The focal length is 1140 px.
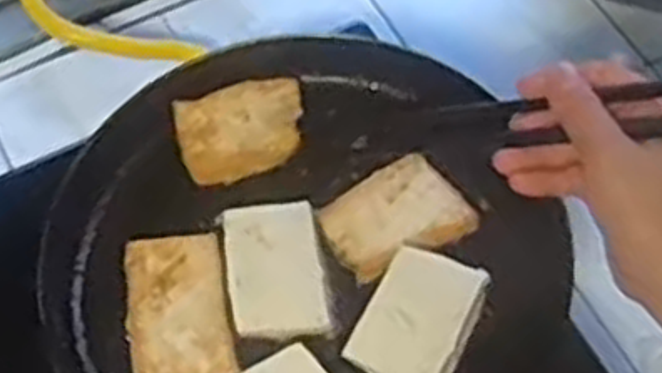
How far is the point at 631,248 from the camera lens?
1.679 feet

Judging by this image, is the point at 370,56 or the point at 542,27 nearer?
the point at 370,56

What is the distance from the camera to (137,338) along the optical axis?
618 millimetres

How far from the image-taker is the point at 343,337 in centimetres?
62.6

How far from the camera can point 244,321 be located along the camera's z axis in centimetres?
62.8

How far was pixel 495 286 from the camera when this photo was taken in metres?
0.648

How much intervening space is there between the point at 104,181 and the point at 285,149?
0.106 meters

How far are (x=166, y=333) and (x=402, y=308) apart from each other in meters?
0.128

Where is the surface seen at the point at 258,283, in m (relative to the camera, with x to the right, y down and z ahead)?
(-0.040, 0.054, 0.637)

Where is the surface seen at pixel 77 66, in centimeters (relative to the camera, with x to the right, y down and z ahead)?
(-18.9, -9.0, 85.6)

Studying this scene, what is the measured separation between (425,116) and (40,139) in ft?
0.990

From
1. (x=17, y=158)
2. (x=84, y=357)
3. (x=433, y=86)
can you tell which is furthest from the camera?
(x=17, y=158)

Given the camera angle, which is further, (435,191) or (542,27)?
(542,27)

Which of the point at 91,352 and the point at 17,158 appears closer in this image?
the point at 91,352

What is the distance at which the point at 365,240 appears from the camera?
65.1 cm

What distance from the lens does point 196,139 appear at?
0.680 metres

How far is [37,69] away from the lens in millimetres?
861

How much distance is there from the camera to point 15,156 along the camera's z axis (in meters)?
0.816

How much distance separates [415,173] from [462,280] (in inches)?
2.89

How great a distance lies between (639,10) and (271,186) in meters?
0.340

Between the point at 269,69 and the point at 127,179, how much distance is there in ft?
0.357

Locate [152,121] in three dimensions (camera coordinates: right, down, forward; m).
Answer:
(-0.106, -0.039, 0.679)

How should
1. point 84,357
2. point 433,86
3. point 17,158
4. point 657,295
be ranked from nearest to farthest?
1. point 657,295
2. point 84,357
3. point 433,86
4. point 17,158
